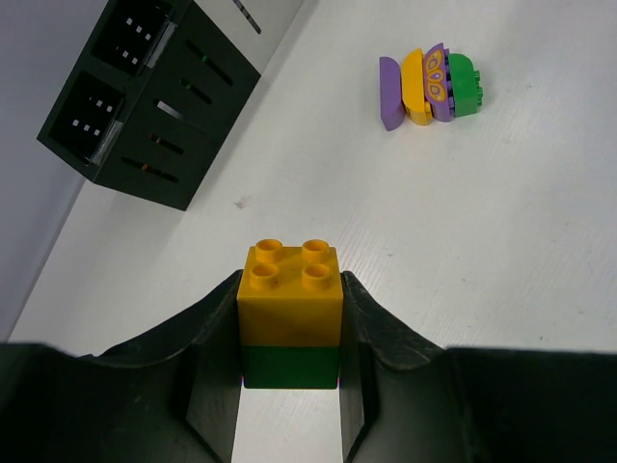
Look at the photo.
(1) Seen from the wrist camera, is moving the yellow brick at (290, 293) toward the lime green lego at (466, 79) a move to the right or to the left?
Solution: right
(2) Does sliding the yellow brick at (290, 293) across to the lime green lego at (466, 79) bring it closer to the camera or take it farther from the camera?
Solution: farther
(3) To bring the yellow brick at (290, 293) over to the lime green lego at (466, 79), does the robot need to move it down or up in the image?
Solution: up
